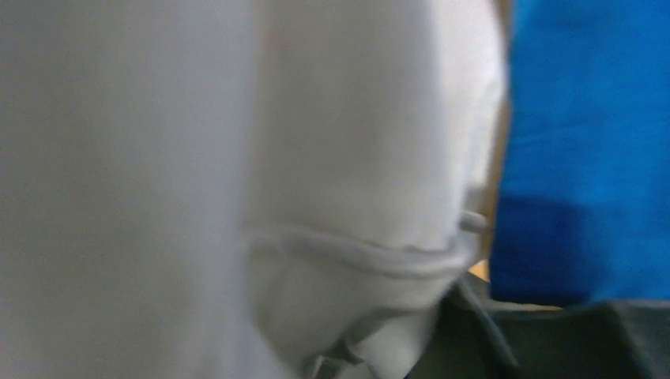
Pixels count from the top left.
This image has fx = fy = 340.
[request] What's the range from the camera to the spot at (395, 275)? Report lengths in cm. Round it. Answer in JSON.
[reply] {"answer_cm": 9}
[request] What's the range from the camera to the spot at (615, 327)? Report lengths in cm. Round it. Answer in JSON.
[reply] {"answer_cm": 4}
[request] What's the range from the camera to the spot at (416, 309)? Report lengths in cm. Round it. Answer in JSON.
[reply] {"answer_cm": 9}
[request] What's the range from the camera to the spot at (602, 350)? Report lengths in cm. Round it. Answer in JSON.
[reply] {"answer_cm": 4}
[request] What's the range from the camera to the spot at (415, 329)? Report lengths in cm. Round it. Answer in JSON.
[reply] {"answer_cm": 9}
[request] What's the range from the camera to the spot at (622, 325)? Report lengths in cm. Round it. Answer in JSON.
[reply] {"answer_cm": 4}
